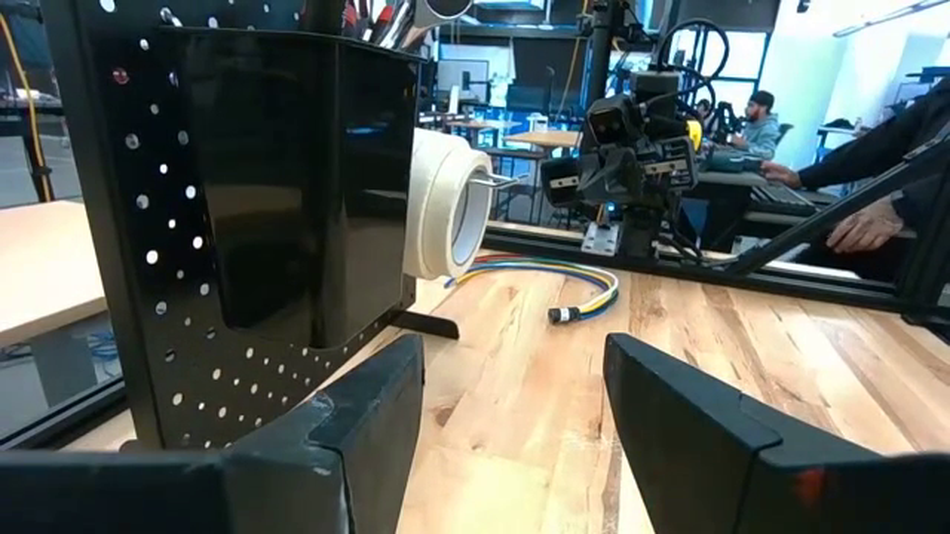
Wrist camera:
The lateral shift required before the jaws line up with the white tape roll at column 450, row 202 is 3.1 cm left.
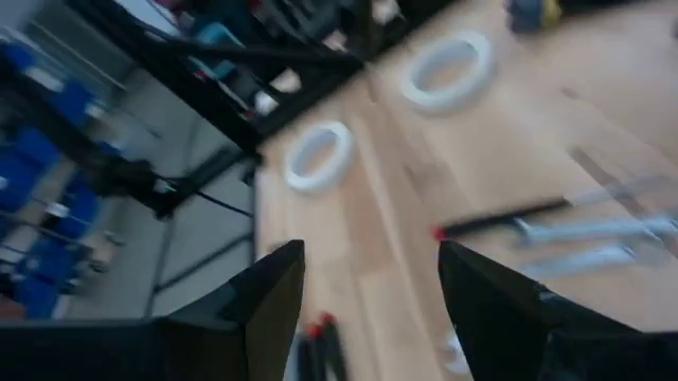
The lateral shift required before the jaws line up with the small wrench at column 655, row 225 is 20.0 cm right.
